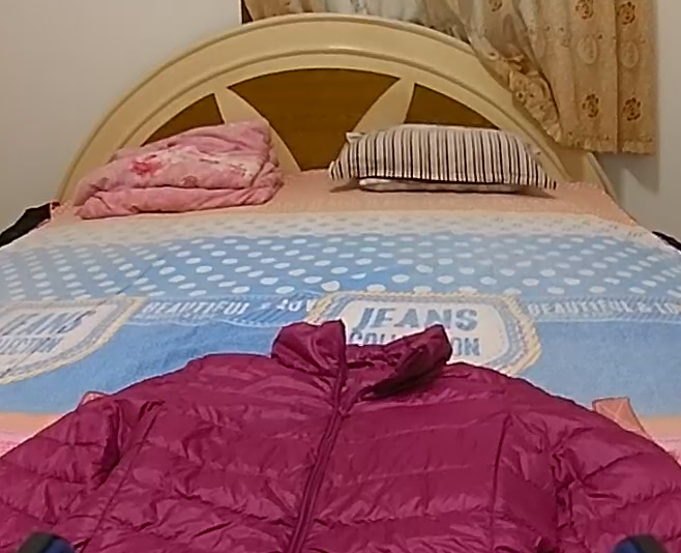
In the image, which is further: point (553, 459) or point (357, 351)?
point (357, 351)

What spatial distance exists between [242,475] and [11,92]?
7.077 feet

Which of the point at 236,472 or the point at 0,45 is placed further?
the point at 0,45

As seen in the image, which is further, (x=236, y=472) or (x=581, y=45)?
(x=581, y=45)

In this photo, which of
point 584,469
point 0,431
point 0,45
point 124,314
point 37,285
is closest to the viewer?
point 584,469

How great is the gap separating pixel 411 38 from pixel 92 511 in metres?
1.78

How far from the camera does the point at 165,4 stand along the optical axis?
6.408 feet

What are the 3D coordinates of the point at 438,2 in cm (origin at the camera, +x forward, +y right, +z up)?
(185.8, 30.1, 86.3)

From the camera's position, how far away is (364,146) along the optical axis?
5.754 feet

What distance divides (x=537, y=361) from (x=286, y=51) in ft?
4.94

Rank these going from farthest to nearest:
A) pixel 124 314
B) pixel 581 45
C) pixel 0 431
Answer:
pixel 581 45 > pixel 124 314 > pixel 0 431

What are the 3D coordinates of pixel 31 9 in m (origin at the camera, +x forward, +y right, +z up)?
(1.983, -1.102, 0.997)

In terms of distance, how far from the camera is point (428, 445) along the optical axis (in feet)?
1.57

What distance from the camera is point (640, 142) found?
6.216 ft

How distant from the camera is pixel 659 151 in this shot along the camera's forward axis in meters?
1.93

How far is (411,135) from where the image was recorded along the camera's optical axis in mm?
1763

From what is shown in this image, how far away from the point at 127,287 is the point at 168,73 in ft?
3.85

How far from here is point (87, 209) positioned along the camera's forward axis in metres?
1.64

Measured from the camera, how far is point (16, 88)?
6.804ft

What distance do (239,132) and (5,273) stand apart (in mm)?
920

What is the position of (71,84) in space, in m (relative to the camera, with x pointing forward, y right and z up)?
(2.055, -0.939, 0.701)

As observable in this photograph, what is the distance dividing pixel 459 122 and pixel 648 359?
135.1cm

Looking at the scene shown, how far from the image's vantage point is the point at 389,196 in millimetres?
1694
